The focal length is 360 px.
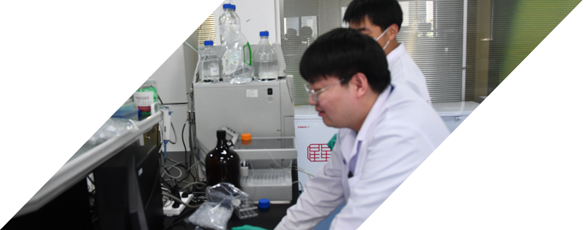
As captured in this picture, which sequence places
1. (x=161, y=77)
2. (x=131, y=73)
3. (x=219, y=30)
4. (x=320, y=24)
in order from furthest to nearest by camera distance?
(x=320, y=24) → (x=161, y=77) → (x=219, y=30) → (x=131, y=73)

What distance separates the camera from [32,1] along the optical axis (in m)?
3.09

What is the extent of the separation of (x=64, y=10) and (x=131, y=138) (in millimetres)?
2831

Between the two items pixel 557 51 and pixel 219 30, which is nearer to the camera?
pixel 219 30

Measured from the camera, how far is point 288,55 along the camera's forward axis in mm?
3340

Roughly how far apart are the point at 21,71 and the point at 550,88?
4.88 meters

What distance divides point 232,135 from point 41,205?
103 cm

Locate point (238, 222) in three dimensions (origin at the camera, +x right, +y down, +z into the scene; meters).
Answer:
(-0.18, 0.35, 1.16)

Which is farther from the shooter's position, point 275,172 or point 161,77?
point 161,77

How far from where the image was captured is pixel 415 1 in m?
3.23

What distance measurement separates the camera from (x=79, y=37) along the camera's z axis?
0.76m

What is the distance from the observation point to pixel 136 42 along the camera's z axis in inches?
40.6

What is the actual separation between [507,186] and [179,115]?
9.08 ft

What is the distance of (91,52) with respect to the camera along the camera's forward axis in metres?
1.60

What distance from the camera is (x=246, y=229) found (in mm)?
1025

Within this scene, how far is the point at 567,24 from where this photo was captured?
3.24 meters

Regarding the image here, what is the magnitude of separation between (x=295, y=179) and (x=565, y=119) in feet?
8.42

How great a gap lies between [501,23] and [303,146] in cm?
210

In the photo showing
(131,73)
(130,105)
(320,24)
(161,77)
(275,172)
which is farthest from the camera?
(320,24)

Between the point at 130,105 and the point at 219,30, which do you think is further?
the point at 219,30

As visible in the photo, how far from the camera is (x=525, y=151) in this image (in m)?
2.93

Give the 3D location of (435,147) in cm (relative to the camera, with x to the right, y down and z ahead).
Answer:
(28, 6, 72)

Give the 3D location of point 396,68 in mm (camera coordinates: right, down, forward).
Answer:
(407, -182, 1428)
